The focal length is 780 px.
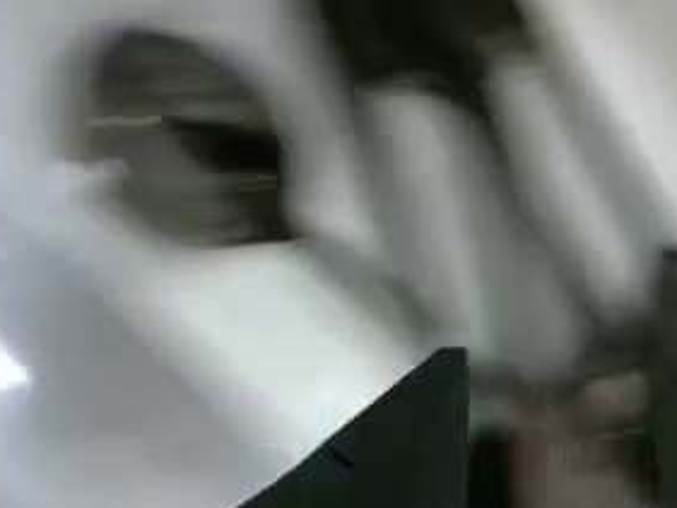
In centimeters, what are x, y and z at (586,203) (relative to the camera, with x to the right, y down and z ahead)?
(6.5, -1.3, 20.1)

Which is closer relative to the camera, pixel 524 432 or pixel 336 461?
pixel 336 461

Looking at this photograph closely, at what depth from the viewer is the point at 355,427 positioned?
0.080 meters

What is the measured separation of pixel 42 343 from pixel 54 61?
6.3 centimetres

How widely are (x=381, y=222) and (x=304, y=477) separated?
13.3 cm

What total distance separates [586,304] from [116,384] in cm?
11.4

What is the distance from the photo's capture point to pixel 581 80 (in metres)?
0.202

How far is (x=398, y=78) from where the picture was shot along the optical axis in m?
0.197

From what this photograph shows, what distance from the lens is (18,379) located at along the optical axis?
193 millimetres

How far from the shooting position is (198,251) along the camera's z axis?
196 mm

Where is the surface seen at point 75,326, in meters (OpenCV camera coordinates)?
(-0.058, 0.016, 0.195)

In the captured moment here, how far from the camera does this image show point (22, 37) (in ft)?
0.633

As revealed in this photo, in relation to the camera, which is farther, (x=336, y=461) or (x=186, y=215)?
(x=186, y=215)

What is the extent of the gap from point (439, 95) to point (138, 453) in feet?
0.367

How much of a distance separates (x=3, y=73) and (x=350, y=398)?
4.22 inches

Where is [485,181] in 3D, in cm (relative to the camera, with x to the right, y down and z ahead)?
(3.8, -1.8, 19.9)

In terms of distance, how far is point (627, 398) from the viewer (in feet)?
0.612

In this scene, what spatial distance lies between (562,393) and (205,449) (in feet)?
0.286

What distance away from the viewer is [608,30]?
19.9 centimetres

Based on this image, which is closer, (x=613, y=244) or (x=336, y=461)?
(x=336, y=461)

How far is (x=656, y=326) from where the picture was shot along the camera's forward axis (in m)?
0.192
